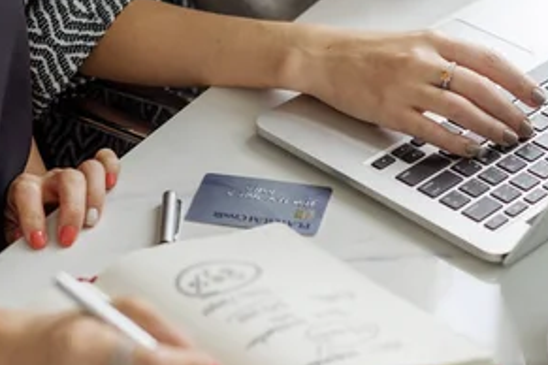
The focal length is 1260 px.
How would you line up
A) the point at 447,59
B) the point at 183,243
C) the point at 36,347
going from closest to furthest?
the point at 36,347
the point at 183,243
the point at 447,59

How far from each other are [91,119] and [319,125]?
0.36 m

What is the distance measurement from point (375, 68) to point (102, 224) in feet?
0.83

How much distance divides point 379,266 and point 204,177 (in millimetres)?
170

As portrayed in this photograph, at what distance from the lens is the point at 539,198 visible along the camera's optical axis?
911 millimetres

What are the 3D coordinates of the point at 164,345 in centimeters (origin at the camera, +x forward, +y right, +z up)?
(73, -6, -9)

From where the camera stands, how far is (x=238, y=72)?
109 centimetres

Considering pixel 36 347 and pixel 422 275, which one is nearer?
pixel 36 347

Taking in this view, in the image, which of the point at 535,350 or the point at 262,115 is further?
the point at 262,115

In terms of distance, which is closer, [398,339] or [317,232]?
[398,339]

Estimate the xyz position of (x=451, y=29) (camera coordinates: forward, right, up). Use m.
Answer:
(1.13, 0.16, 0.14)

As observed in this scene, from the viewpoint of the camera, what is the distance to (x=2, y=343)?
74cm

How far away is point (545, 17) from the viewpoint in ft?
3.73

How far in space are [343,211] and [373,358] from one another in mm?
217

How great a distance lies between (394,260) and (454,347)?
142 mm

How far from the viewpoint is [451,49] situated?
3.33 feet

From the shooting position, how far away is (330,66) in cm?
104

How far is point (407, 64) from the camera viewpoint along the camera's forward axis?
100cm

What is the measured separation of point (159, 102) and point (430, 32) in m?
0.34

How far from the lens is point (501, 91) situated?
1.00m

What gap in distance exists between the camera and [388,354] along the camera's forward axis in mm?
736

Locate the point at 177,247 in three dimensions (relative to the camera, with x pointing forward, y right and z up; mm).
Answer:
(844, -64, -43)

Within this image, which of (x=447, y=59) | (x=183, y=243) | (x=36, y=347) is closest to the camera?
(x=36, y=347)
